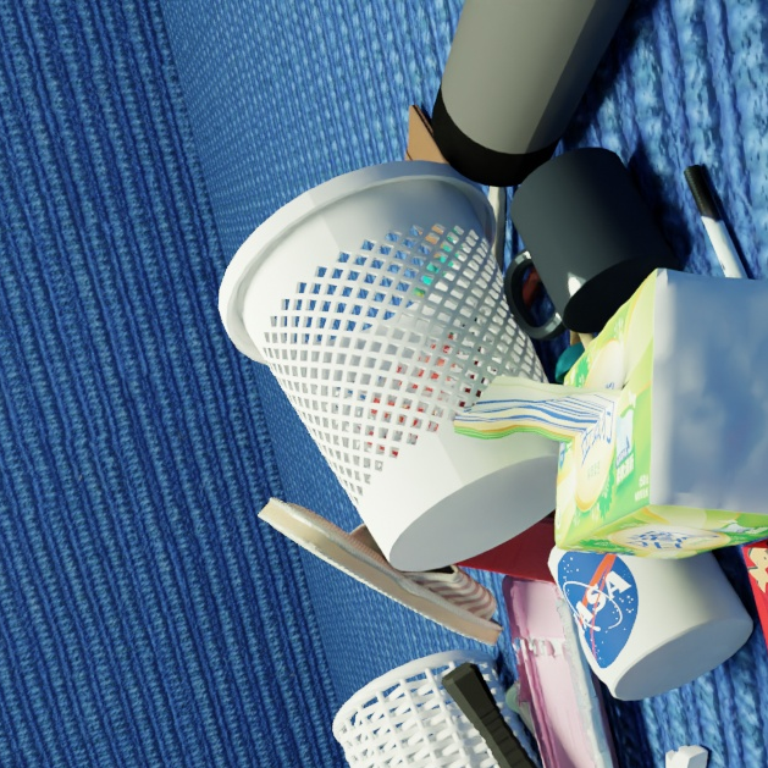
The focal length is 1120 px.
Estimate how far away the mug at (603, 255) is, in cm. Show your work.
Edges: (533, 171), (612, 316)
Real size ≈ 9.5 cm
Size in the image = √((612 − 533)² + (316 − 171)²) = 165 px
Depth = focal length × real size ÷ size in the image = 1120 × 9.5 ÷ 165 = 64.5 cm
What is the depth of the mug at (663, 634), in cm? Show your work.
Edges: (574, 621), (753, 621)
Real size ≈ 10.8 cm
Size in the image = 753 − 574 = 179 px
Depth = focal length × real size ÷ size in the image = 1120 × 10.8 ÷ 179 = 67.6 cm
